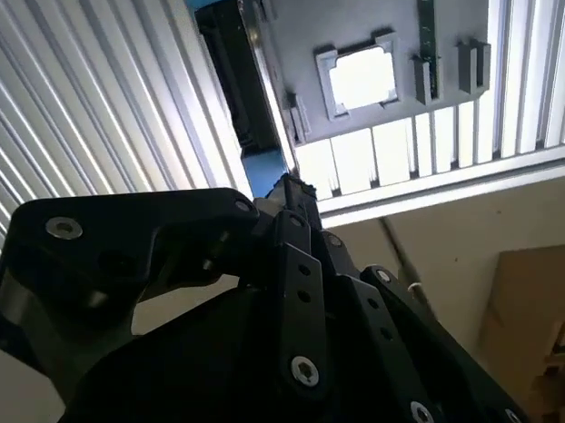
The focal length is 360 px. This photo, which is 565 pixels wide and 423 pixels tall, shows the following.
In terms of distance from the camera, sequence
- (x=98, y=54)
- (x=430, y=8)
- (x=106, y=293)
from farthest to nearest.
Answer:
(x=98, y=54) > (x=430, y=8) > (x=106, y=293)

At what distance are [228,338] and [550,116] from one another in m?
0.380

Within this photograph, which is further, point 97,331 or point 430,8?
point 430,8

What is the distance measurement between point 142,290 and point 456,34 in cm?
31.2

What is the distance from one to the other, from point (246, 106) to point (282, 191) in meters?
0.051

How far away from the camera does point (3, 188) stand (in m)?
0.361

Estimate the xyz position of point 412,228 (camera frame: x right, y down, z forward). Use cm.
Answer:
(48.6, 6.3, 133.2)

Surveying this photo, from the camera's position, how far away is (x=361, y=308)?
85 millimetres

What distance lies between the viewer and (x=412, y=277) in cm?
55.2

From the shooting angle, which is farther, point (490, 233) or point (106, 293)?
point (490, 233)

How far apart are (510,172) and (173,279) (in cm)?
37.7

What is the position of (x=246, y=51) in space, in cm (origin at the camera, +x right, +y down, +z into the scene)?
(-1.5, -6.9, 15.4)

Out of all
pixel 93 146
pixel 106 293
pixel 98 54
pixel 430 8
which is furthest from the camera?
pixel 93 146

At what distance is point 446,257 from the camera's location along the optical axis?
140.7 cm

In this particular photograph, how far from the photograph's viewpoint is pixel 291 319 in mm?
72

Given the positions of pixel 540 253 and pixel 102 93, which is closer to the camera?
pixel 102 93

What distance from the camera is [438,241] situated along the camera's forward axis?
1368 millimetres

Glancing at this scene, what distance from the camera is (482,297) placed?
1517 mm

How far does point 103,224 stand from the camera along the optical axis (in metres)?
0.075

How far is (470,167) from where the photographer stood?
0.354 meters

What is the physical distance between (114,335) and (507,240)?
158.2 centimetres

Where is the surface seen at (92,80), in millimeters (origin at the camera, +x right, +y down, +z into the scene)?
(-163, -113, 306)
